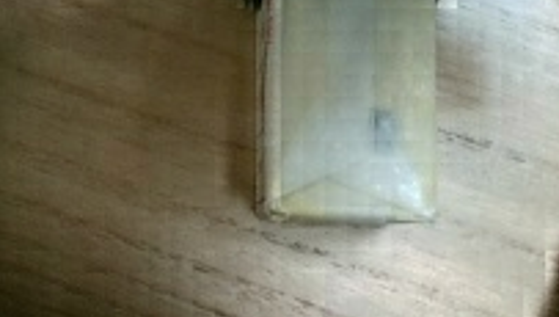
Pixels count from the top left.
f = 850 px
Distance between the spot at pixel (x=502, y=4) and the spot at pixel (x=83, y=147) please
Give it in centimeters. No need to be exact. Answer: 10 centimeters
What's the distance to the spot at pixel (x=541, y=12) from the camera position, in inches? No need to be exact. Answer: 8 inches
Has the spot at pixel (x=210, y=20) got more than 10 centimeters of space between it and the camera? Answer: yep
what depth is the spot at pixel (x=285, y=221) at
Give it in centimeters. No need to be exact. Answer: 19 centimeters
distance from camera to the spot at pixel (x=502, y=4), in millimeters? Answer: 197 millimeters
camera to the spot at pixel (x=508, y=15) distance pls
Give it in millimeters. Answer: 197 millimeters
